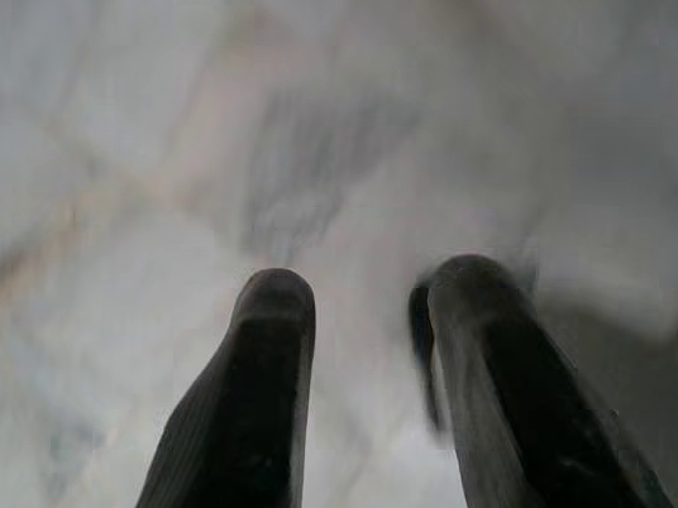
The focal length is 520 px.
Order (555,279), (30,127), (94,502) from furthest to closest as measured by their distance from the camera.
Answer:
(30,127) → (94,502) → (555,279)

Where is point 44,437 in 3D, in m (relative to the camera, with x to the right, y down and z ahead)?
(-0.386, 0.242, 0.667)

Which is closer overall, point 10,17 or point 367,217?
point 367,217

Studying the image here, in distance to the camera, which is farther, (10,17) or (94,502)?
(10,17)

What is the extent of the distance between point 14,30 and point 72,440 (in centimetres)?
62.9

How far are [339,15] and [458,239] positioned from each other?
30.2 cm

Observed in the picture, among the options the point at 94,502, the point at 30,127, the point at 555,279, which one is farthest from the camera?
the point at 30,127

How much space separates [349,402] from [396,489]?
118 millimetres

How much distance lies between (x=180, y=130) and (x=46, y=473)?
0.481 m

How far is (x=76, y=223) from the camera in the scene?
0.668 meters

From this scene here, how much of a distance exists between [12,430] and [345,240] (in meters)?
0.510

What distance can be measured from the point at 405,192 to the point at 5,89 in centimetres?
63.4

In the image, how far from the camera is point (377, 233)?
611 millimetres

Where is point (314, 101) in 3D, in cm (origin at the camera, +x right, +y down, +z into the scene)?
(-3.0, -18.3, 62.2)

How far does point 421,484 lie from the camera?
605 mm

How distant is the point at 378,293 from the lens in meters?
0.609

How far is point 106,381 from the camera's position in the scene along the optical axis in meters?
0.655

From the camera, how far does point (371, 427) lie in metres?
0.609

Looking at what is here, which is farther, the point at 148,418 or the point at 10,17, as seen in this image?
the point at 10,17

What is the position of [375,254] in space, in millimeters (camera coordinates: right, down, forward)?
(42, 1, 610)

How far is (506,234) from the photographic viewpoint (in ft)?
1.955

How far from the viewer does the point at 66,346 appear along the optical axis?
2.172 ft

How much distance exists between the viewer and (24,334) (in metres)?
0.670
